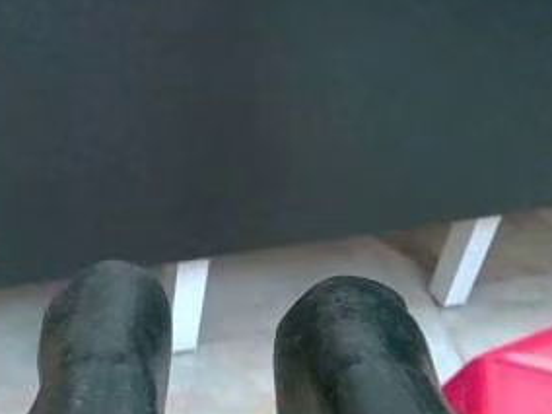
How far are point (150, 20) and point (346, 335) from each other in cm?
51.8

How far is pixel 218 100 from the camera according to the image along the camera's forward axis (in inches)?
25.17

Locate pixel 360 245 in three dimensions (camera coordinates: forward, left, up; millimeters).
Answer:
(1173, -121, -58)

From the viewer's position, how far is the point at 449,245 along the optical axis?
105.8 cm

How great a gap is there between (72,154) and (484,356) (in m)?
0.37

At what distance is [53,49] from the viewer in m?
0.55

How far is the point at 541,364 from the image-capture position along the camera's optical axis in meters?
0.35

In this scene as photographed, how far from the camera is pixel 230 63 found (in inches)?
24.64

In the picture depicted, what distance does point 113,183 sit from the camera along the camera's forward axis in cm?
63.7

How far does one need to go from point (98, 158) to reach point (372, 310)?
21.43 inches

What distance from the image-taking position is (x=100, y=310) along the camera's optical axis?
9.1 centimetres

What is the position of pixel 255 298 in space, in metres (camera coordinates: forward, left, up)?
(1.027, 0.027, -0.119)

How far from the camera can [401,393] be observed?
75 mm

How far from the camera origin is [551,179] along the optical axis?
90.0 centimetres

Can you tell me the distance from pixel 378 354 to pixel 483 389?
0.862 ft

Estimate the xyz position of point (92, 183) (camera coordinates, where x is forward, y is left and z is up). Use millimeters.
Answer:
(627, 147, 19)
